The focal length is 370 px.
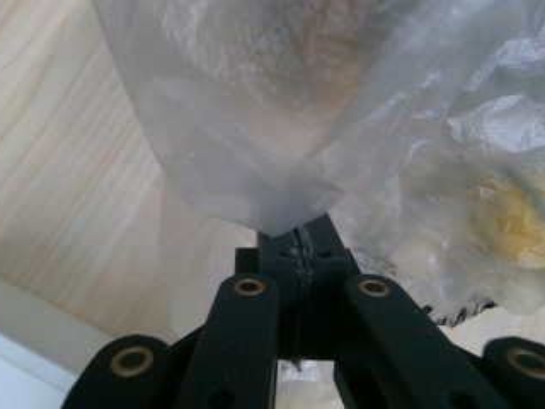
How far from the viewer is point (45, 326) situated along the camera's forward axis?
0.105 m

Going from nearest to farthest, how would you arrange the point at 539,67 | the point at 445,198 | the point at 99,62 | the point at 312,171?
the point at 312,171
the point at 539,67
the point at 445,198
the point at 99,62

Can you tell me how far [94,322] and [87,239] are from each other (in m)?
0.038

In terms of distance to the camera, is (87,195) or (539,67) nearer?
(539,67)

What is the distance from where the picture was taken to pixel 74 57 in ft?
0.614

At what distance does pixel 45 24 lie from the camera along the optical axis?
7.48 inches

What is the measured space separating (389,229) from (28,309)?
14.8cm

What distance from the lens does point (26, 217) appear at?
0.168 meters

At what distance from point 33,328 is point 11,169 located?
0.102 meters

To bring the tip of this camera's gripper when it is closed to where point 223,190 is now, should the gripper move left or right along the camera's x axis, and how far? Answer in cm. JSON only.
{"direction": "left", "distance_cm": 1.9}

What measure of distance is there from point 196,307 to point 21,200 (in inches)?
3.87

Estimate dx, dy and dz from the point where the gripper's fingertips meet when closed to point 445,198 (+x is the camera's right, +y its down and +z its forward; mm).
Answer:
(67, -10, 42)

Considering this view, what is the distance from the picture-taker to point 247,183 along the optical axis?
0.105 meters

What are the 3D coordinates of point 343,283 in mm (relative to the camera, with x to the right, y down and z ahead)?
(14, 16, 77)

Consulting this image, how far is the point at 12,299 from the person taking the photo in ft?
0.431

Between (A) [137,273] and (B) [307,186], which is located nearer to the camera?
(B) [307,186]

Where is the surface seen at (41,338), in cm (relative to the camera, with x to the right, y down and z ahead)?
(-6.4, 3.7, 9.9)

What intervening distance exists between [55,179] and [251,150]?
0.121 meters

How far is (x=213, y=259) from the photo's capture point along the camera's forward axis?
0.172 metres

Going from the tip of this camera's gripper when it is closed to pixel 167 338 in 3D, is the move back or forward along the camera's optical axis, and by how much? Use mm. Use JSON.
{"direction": "forward", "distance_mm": 48}

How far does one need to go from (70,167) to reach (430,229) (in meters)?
0.169

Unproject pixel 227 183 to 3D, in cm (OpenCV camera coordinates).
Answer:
(-1.3, -0.6, 10.8)

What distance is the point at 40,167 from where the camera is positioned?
174 millimetres

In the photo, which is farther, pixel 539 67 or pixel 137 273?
pixel 137 273

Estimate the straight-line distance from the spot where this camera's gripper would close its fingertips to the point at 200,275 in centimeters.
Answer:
7.2

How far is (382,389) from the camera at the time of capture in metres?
0.057

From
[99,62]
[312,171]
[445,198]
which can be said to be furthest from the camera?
[99,62]
